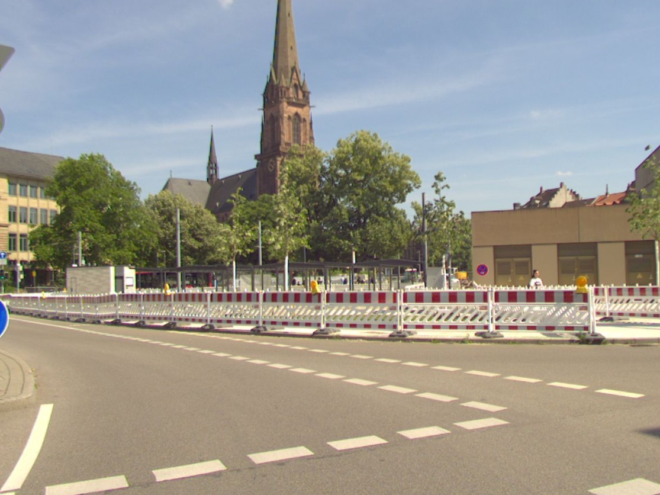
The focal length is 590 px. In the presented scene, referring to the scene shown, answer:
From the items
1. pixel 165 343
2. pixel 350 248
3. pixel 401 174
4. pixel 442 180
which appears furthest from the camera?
pixel 401 174

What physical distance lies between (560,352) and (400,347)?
10.2 ft

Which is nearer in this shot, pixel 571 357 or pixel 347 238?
pixel 571 357

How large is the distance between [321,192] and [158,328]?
5929 centimetres

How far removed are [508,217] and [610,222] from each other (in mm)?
4615

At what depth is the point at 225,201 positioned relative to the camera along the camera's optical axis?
28.2 m

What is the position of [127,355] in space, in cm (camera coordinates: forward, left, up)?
(1121, 378, -197)

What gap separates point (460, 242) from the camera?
2253cm

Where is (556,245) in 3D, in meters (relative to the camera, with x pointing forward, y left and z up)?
(27.96, -10.88, 0.09)

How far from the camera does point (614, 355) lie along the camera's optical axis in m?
9.87

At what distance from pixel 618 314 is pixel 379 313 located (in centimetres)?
1173

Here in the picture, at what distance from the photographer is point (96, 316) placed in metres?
24.0

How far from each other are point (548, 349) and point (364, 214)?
64450 mm

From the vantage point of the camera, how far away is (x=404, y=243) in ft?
253

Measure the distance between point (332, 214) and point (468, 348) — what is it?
64.2m

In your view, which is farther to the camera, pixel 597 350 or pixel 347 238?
pixel 347 238

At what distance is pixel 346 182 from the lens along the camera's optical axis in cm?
7918

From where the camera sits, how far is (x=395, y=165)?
72.9 metres

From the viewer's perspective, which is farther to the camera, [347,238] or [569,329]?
[347,238]

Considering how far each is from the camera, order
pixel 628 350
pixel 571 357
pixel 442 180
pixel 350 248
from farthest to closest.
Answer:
1. pixel 350 248
2. pixel 442 180
3. pixel 628 350
4. pixel 571 357

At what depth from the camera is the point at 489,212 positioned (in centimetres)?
2900

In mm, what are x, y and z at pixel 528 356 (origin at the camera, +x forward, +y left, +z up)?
(9980, -3417, -1816)

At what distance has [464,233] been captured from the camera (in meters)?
23.3
